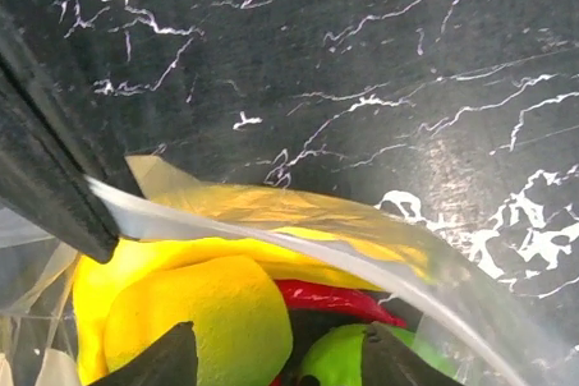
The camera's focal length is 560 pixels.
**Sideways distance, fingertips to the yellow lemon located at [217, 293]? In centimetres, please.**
2.4 centimetres left.

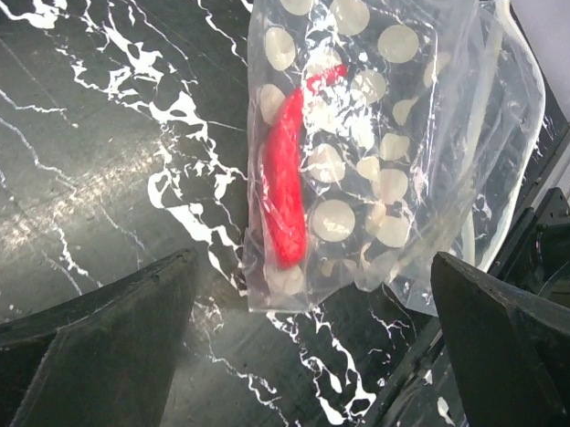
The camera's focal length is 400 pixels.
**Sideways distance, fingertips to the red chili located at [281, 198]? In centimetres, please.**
2.0 centimetres left.

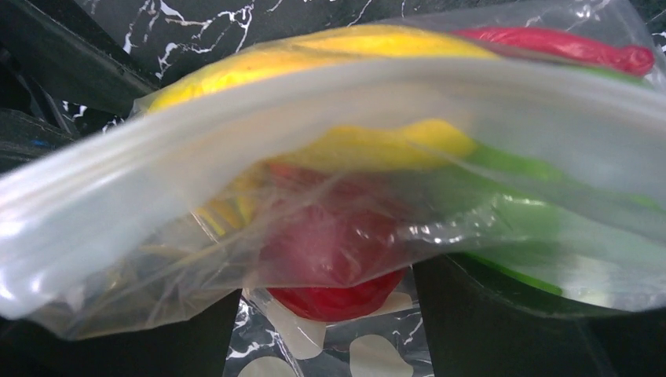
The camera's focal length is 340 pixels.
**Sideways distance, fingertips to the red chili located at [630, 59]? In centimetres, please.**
12.4 centimetres right.

